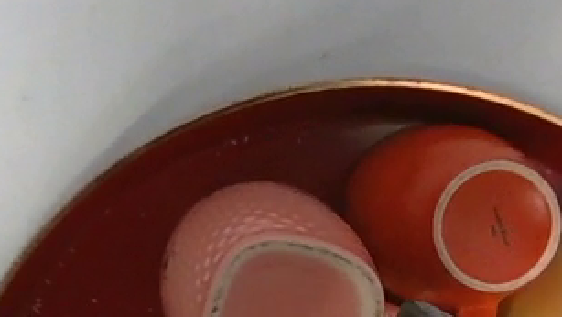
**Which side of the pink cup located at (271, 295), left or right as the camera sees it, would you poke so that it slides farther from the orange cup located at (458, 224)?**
right

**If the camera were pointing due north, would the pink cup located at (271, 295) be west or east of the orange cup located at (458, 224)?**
west

